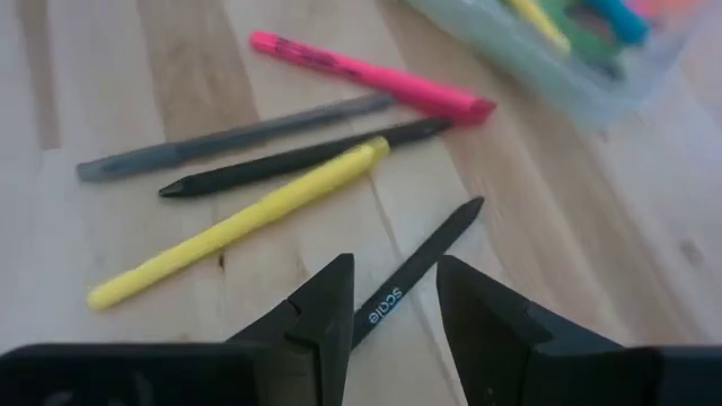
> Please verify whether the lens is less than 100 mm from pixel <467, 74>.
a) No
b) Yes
a
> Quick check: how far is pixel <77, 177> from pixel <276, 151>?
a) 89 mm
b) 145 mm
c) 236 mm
a
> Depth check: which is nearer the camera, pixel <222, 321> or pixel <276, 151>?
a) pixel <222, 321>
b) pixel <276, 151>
a
